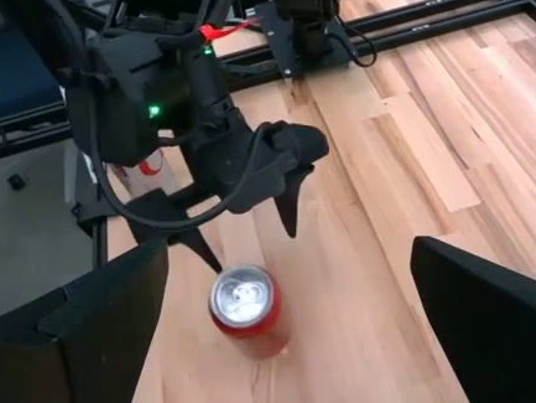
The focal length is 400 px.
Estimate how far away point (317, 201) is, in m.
0.520
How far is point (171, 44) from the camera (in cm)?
26.1
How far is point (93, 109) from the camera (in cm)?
24.4
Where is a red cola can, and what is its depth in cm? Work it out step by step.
Position in the image: (248, 314)
Endpoints: (214, 322), (282, 303)
Size in pixels = sqrt((282 - 214)**2 + (322 - 303)**2) = 71 px
True size ~ 5.8 cm
Depth = focal length * true size / size in pixels = 400 * 5.8 / 71 = 32.7 cm
